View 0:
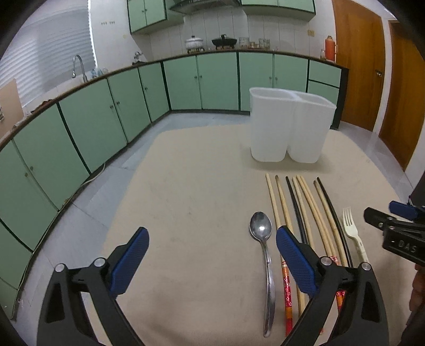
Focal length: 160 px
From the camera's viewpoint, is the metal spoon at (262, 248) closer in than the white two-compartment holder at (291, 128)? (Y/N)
Y
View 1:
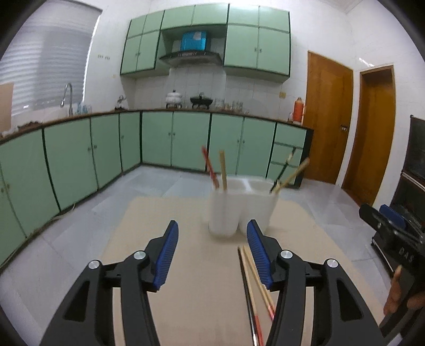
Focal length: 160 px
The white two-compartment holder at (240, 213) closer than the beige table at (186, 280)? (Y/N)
N
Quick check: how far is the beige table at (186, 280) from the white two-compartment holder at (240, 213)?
17.9 cm
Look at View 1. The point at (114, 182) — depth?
161.4 cm
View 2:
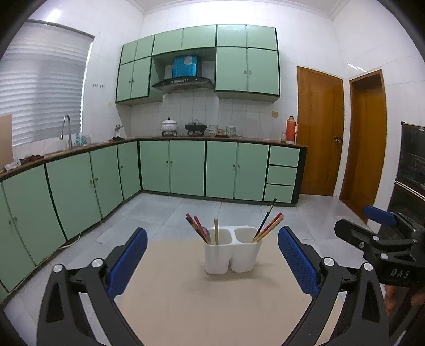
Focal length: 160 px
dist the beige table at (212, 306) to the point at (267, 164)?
170.6 cm
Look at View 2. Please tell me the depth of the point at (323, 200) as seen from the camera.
211.8 cm
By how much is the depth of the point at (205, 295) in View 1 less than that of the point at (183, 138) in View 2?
166.5 cm
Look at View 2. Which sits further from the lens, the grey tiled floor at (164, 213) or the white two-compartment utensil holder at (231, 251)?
the grey tiled floor
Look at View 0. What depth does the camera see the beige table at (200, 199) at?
23.8 cm
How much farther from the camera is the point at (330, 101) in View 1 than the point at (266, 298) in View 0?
163.6 cm
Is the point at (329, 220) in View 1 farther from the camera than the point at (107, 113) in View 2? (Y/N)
N
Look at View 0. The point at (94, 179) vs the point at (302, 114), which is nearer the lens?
the point at (302, 114)
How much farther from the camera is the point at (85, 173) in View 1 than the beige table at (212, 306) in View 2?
82.7 cm
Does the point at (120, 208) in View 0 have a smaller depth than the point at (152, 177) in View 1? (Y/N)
Y
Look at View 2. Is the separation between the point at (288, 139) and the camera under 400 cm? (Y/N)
Y
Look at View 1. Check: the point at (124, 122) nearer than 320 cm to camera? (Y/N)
Y
